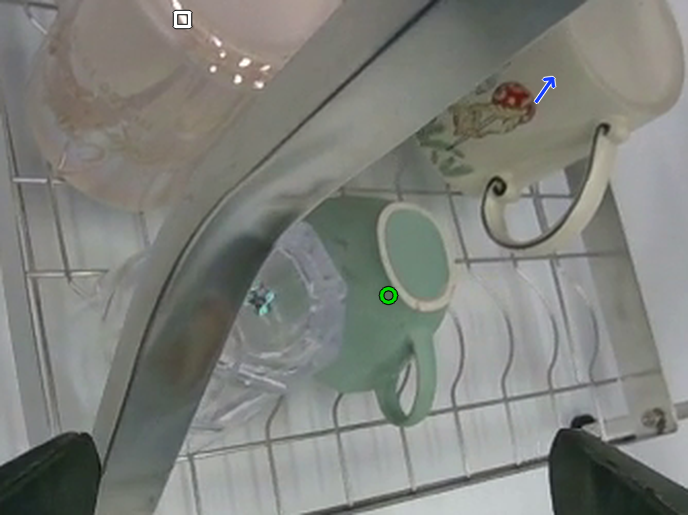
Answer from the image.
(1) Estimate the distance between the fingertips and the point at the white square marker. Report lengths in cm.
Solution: roughly 16.0 cm
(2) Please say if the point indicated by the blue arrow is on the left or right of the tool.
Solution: Right, that's it.
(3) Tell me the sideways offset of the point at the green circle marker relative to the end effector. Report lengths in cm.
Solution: Close to 2.8 cm to the right.
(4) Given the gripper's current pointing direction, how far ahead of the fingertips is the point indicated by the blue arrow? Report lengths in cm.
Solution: Roughly 26.2 cm ahead of the tips.
